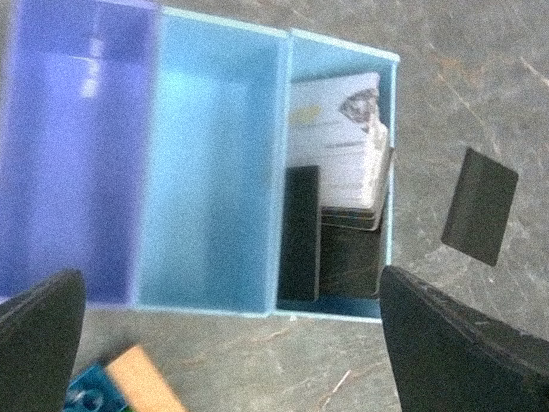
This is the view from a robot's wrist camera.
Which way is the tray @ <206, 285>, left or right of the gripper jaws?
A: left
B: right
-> A
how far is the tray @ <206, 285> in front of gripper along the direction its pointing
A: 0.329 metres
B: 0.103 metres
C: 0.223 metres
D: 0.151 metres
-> B
